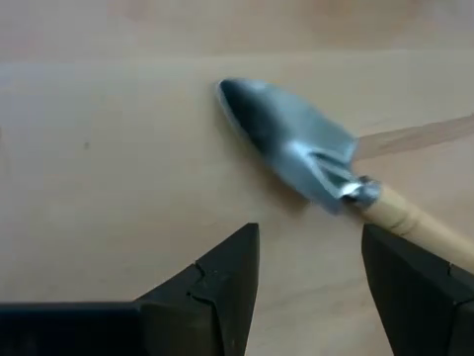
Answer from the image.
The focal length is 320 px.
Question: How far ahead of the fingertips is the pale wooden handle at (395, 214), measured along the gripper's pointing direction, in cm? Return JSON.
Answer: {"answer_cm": 5.5}

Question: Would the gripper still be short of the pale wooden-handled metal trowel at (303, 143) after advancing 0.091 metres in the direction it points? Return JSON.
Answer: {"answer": false}

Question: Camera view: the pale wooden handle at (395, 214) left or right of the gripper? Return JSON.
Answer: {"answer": "right"}

